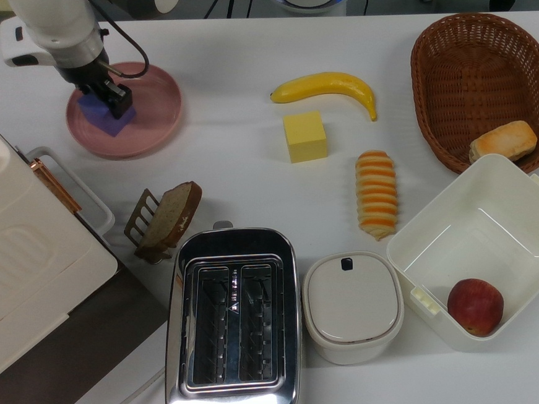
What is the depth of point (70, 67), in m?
0.77
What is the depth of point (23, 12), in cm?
66.0
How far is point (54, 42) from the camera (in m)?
0.71
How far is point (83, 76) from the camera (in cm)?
80.3
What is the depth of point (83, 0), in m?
0.70
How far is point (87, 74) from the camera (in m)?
0.80
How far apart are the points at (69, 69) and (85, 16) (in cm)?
9.7
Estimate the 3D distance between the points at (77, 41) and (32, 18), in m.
0.07
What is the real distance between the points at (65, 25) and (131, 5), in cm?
8.8
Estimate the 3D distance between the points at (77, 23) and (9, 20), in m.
0.12
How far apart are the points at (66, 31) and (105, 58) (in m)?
0.11
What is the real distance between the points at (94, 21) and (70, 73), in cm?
9.4
